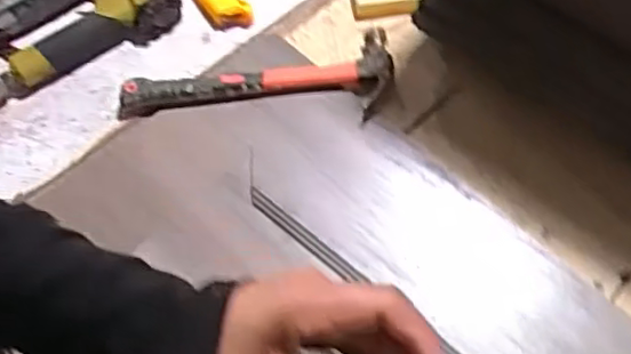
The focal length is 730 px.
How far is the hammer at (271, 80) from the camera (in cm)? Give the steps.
Opposite edges: (118, 120), (394, 62)
True size parallel to the image plane: about 27.7 cm
Apparent size = sqrt((394 - 118)^2 + (120 - 62)^2) = 282 px
Distance from the camera = focal length * true size / apparent size = 730 * 27.7 / 282 = 71.7 cm
